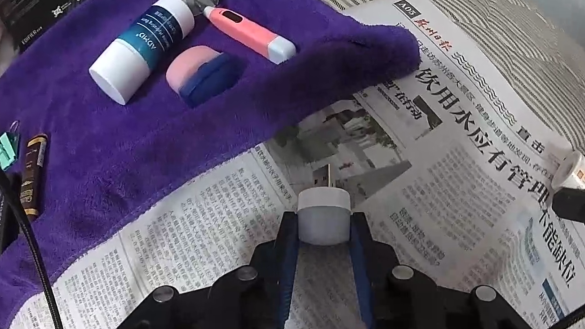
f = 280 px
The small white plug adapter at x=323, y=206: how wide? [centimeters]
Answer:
about 2.2 cm
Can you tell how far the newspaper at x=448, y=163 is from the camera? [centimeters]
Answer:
about 14.5 cm
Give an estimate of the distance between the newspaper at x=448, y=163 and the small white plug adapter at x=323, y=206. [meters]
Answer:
about 0.080 m
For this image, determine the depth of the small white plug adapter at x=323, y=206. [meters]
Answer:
about 0.112 m
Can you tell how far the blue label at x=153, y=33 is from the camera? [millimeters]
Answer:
about 138 mm
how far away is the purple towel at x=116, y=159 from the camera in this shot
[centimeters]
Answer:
about 9.7 cm
